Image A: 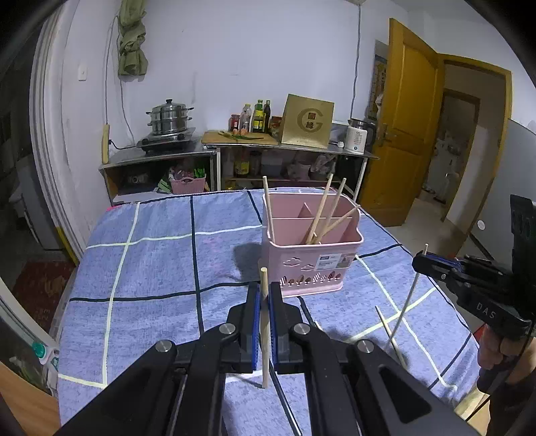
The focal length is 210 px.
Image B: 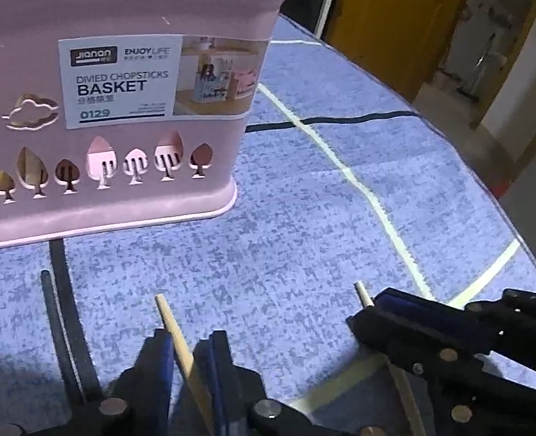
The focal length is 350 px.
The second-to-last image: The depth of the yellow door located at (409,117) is 46.0 inches.
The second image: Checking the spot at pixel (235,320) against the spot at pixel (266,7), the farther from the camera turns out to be the spot at pixel (235,320).
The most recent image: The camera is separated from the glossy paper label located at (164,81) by 4.2 inches.
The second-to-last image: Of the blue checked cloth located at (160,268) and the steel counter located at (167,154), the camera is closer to the blue checked cloth.
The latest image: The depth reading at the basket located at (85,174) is 4.8 inches.
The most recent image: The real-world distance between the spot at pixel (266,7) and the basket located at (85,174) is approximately 3.6 inches.
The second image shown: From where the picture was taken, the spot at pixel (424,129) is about 11.8 inches away.
